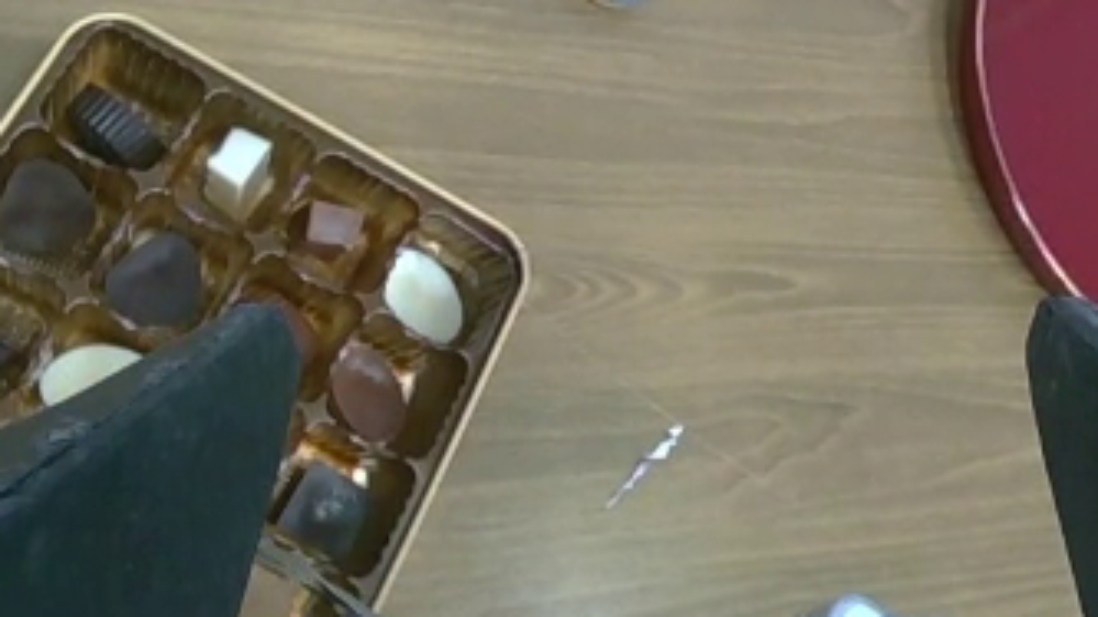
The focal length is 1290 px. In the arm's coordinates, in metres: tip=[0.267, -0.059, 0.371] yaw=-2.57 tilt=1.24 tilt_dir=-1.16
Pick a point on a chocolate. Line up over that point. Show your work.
Chocolate: pixel (107, 123)
Spot straight below the gripper: (229, 518)
Gap right in the picture ≈ -0.059 m
Gap up in the picture ≈ 0.131 m
Picture right, in the arm's axes = (cos(yaw), sin(yaw)) = (cos(-2.57), sin(-2.57)) = (-0.841, -0.541)
Picture up, in the arm's axes = (-sin(yaw), cos(yaw)) = (0.541, -0.841)
Move = gap right × picture right + gap up × picture up = -0.059 × (-0.841, -0.541) + 0.131 × (0.541, -0.841) = (0.120, -0.078) m
Goal = tip + move = (0.267, -0.059) + (0.120, -0.078) = (0.387, -0.137) m
Length of the move = √(0.120² + (-0.078)²) = 0.143 m
Lined up before moving (within 0.02 m)? 0.143 ≥ 0.02, so no
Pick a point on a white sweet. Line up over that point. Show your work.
White sweet: pixel (239, 166)
Spot straight below the gripper: (229, 518)
Gap right in the picture ≈ -0.014 m
Gap up in the picture ≈ 0.118 m
Picture right, in the arm's axes = (cos(yaw), sin(yaw)) = (cos(-2.57), sin(-2.57)) = (-0.841, -0.541)
Picture up, in the arm's axes = (-sin(yaw), cos(yaw)) = (0.541, -0.841)
Move = gap right × picture right + gap up × picture up = -0.014 × (-0.841, -0.541) + 0.118 × (0.541, -0.841) = (0.076, -0.092) m
Goal = tip + move = (0.267, -0.059) + (0.076, -0.092) = (0.343, -0.151) m
Length of the move = √(0.076² + (-0.092)²) = 0.119 m
Lined up before moving (within 0.02 m)? 0.119 ≥ 0.02, so no
